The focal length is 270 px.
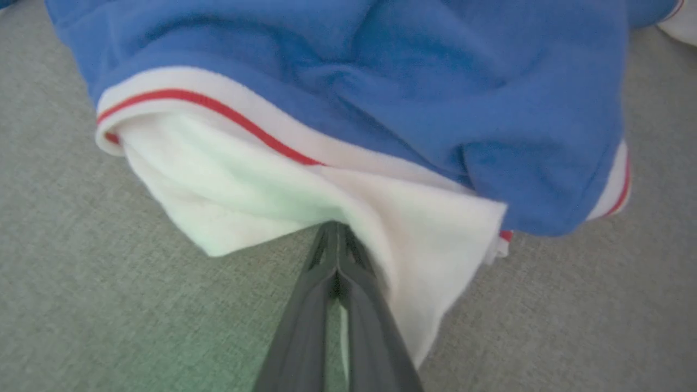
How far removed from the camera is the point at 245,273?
8.9 centimetres

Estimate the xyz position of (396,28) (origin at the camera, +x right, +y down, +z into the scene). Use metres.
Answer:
(0.017, -0.055, 0.090)

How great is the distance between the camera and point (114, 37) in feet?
0.279

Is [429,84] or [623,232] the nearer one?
[429,84]

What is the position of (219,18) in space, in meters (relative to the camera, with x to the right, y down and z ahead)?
(-0.039, -0.053, 0.082)

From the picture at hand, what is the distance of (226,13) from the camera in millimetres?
80

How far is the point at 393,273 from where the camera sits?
0.269 ft

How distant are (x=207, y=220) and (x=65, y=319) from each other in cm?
5.7

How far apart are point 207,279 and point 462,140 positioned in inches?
3.66

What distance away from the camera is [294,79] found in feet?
0.305

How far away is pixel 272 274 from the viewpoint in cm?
8.9

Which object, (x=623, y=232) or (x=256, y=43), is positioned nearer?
(x=256, y=43)

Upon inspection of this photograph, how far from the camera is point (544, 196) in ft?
0.280

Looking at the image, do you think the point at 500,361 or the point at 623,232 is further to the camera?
the point at 623,232

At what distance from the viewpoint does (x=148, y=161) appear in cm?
8.1

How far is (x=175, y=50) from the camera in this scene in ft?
0.267

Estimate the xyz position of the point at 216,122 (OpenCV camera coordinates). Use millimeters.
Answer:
(-37, -19, 77)

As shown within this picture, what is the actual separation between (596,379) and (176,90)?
175 millimetres

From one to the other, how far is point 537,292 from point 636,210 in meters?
0.068
